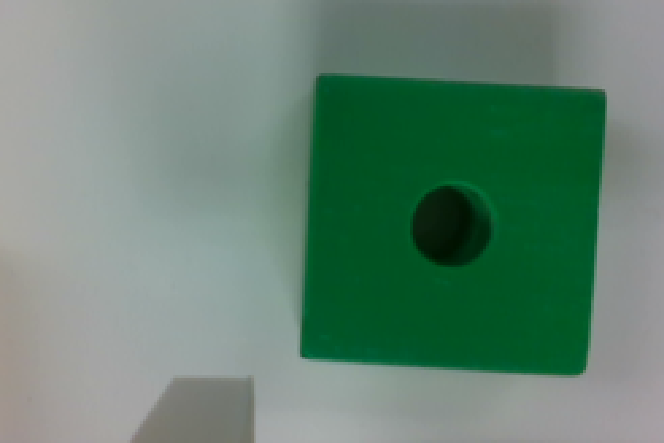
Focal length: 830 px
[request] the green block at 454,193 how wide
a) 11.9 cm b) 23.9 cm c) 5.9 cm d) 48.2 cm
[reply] c)
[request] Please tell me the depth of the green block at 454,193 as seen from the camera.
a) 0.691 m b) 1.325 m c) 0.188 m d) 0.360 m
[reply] c)
